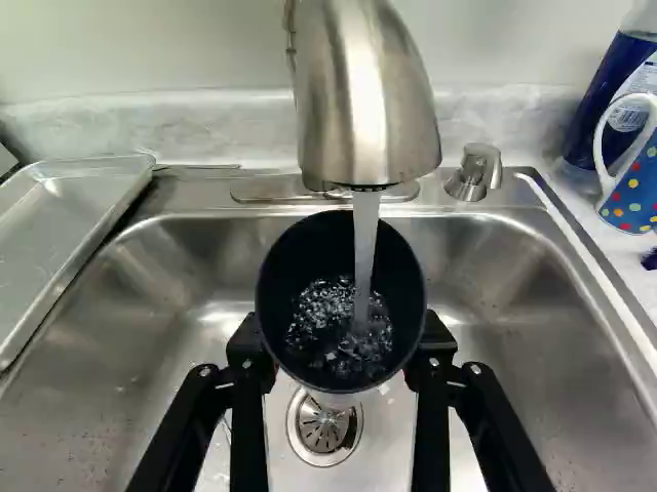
1. Find the tray. Give the pixel, then the depth in centimetres.
[67, 231], 31.0 cm
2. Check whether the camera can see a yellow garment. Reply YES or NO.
NO
3. What is the direct line distance between the point at [551, 202] and the point at [279, 199]? Report lengths in centimetres. Tell me briefly.
It comes to 35.7 cm.
